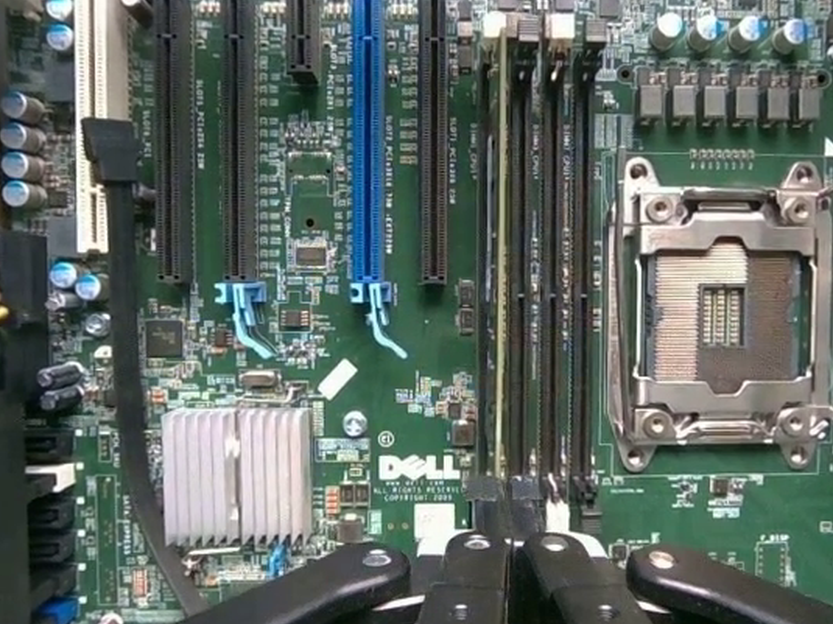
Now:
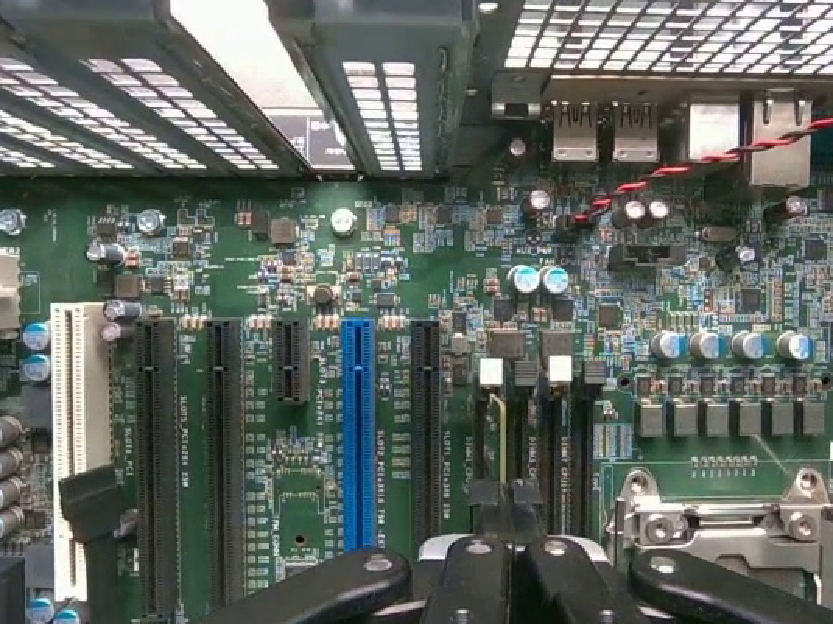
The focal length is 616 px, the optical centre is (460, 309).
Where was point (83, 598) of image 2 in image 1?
[104, 250]
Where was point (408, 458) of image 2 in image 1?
[415, 143]
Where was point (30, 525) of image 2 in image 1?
[53, 203]
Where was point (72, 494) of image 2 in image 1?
[94, 133]
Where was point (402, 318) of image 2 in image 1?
[410, 6]
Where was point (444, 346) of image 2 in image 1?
[450, 31]
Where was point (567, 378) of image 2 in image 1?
[570, 38]
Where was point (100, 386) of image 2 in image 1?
[120, 62]
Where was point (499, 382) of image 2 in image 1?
[501, 37]
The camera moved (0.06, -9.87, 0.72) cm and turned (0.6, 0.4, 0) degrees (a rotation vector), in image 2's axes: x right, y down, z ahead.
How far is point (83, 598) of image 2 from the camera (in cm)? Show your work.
Match in image 1: (104, 250)
Lens distortion: small
Without the rotation = (104, 250) rotated by (-0.6, -0.4, 0) degrees = (99, 256)
Disparity in y = 256 - 598 = -342 px
Pixels from centre = 256 - 309 = -53 px
Depth = (focal length * move down - pixels from centre * move ahead) / disparity = (616 * (-9.87) - (-53) * 0.72) / (-342) = (-6079.92 - (-38.16)) / (-342) = -6041.76 / (-342) = 17.7 cm
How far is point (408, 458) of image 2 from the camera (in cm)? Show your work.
Match in image 1: (415, 143)
Lens distortion: small
Without the rotation = (415, 143) rotated by (-0.6, -0.4, 0) degrees = (411, 150)
Disparity in y = 150 - 458 = -308 px
Pixels from centre = 150 - 309 = -159 px
Depth = (focal length * move down - pixels from centre * move ahead) / disparity = (616 * (-9.87) - (-159) * 0.72) / (-308) = (-6079.92 - (-114.48)) / (-308) = -5965.44 / (-308) = 19.4 cm
